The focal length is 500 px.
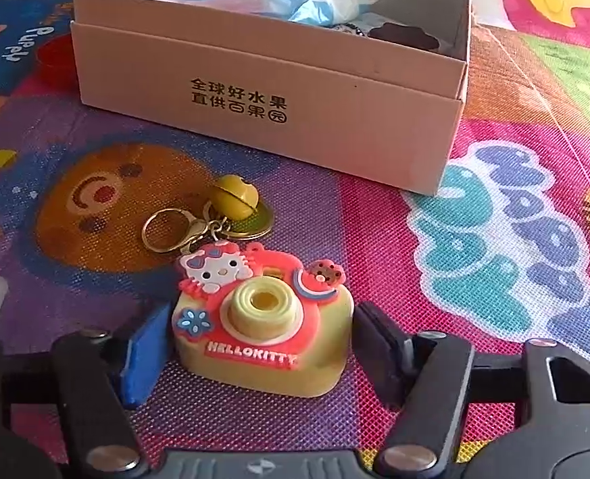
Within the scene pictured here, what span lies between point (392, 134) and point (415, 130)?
1.1 cm

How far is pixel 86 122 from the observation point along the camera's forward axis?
25.5 centimetres

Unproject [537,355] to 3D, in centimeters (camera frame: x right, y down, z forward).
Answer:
(4.7, 2.3, 8.9)

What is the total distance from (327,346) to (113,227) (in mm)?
106

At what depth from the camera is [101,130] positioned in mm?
250

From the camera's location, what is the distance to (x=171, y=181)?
225 millimetres

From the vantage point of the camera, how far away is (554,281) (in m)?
0.198

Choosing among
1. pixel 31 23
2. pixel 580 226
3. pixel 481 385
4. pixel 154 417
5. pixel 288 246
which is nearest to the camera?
pixel 481 385

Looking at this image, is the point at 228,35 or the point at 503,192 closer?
the point at 228,35

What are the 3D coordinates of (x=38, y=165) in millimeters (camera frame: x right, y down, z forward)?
(-127, -35, 224)

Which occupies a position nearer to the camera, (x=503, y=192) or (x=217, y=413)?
(x=217, y=413)

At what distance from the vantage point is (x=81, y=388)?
0.072m

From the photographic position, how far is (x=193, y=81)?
22.9 centimetres

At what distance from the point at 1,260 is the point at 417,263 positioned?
169 mm

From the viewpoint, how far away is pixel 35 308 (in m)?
0.167

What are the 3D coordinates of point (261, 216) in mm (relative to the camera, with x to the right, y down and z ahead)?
(-14, -10, 213)

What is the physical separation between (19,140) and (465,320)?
0.766 feet

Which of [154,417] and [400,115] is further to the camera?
[400,115]

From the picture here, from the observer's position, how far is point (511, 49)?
0.390 metres

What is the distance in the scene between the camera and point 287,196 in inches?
8.83

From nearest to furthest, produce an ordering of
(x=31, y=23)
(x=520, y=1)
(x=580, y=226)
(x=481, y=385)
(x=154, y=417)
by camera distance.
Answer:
(x=481, y=385) → (x=154, y=417) → (x=580, y=226) → (x=31, y=23) → (x=520, y=1)

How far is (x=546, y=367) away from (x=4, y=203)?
219 millimetres

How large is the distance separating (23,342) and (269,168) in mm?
136
